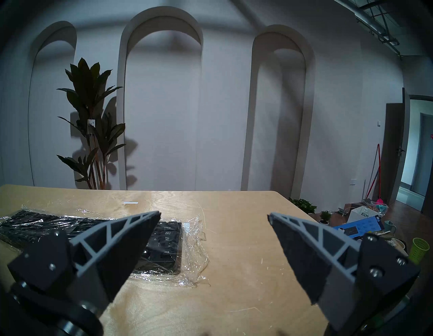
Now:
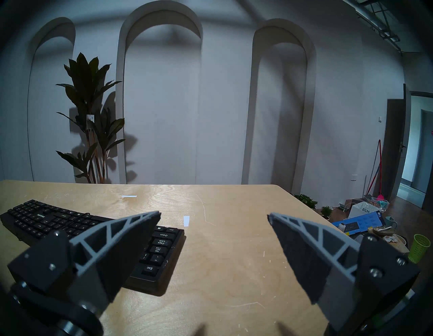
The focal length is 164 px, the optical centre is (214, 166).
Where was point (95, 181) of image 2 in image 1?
[95, 186]
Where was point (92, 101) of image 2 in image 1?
[93, 105]
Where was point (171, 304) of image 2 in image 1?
[173, 309]
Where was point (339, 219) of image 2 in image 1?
[338, 224]
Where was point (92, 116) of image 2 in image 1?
[93, 120]
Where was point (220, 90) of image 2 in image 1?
[220, 96]
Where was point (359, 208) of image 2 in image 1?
[358, 212]
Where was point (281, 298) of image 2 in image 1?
[277, 304]
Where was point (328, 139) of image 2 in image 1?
[326, 145]
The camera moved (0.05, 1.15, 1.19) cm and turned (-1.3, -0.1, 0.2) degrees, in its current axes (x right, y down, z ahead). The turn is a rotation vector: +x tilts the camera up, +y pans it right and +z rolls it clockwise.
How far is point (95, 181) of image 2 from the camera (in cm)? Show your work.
Same point in image 1: (95, 186)
Lens distortion: too large to triangulate
Depth ≈ 150.6 cm
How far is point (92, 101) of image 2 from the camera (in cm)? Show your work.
Same point in image 1: (93, 105)
Lens distortion: too large to triangulate
Depth ≈ 130.9 cm
